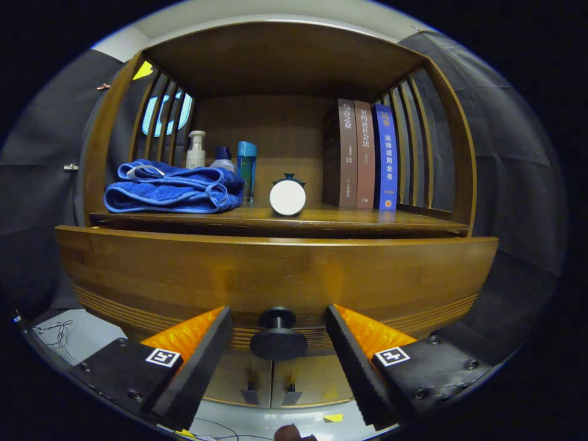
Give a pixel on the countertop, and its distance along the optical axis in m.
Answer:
[331, 220], 0.190 m

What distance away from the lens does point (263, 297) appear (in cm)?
13.7

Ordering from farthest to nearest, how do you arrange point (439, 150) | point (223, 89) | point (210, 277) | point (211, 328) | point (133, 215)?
point (439, 150) → point (223, 89) → point (133, 215) → point (210, 277) → point (211, 328)

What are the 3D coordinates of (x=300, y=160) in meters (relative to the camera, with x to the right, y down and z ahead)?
(0.019, -0.185, 0.514)

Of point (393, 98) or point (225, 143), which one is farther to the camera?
point (225, 143)

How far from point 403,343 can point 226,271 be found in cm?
12.7

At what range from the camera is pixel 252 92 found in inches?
18.15

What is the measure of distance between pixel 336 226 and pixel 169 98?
1.609 ft

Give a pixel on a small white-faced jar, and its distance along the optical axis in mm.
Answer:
[287,196], 205 mm

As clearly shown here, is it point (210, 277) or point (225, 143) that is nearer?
point (210, 277)

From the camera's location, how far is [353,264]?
13.9 centimetres

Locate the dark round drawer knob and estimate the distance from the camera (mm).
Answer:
[278, 339], 107 mm

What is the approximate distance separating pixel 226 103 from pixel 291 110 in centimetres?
19.4

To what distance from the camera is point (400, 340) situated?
81mm

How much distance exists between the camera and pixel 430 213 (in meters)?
0.293

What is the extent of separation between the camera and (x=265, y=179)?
20.39 inches

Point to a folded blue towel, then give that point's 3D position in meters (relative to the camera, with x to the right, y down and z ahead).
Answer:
(172, 188), at (-0.140, -0.044, 0.201)

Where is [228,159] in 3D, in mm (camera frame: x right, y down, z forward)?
(-140, -155, 405)

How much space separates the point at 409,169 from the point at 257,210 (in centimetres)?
35.0

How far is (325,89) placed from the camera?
436mm

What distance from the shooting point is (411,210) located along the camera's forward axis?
1.151 feet
